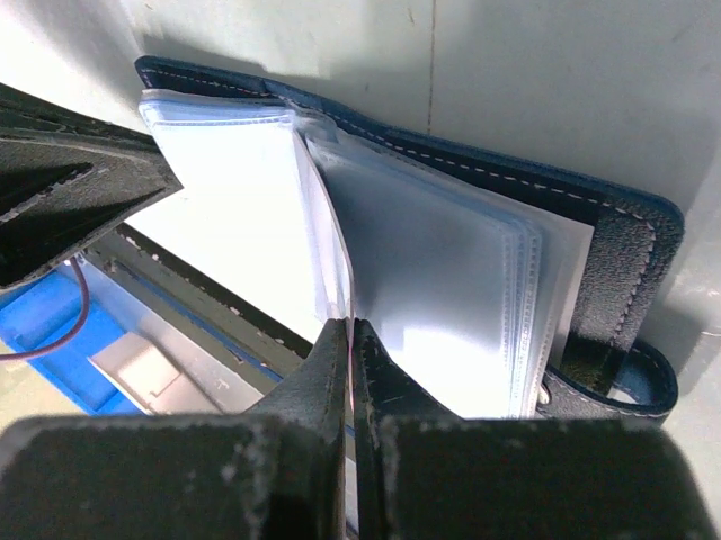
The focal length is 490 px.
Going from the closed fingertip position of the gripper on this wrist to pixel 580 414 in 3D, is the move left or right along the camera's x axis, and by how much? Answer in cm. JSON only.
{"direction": "right", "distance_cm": 5.5}

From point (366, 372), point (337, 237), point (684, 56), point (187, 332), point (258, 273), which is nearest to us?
point (684, 56)

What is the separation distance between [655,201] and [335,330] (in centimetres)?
7.9

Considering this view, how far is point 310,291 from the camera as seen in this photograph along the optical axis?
0.19 m

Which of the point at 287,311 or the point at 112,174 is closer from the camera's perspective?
the point at 112,174

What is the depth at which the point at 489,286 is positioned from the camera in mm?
107

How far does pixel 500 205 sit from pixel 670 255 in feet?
0.10

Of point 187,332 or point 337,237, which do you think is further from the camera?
point 187,332

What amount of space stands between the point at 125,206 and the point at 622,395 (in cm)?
17.2

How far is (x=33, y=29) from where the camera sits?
19.8cm

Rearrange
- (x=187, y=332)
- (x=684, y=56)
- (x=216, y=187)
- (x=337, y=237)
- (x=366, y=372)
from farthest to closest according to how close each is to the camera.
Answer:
(x=187, y=332)
(x=216, y=187)
(x=337, y=237)
(x=366, y=372)
(x=684, y=56)

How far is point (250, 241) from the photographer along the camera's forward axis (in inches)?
7.93

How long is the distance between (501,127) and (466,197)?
15 millimetres

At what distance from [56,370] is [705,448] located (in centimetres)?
73.5

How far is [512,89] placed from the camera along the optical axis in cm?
8.7

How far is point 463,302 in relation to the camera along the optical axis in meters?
0.12

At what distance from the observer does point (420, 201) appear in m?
0.11

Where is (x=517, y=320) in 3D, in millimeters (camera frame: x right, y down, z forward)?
(35, 11, 108)

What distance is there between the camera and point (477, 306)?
0.11m

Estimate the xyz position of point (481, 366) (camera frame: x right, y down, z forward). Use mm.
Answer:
(32, 25, 128)

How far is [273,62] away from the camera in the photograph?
12.1 cm

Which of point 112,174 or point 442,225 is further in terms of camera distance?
point 112,174

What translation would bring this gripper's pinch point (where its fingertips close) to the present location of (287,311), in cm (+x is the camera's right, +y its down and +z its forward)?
(-3.2, 0.2, 8.5)

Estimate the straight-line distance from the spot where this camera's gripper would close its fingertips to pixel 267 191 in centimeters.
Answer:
5.2

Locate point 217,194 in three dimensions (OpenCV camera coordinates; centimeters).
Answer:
(-5.1, -2.7, 17.3)

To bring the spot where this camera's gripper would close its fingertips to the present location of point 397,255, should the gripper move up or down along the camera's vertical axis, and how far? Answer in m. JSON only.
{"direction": "up", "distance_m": 0.021}
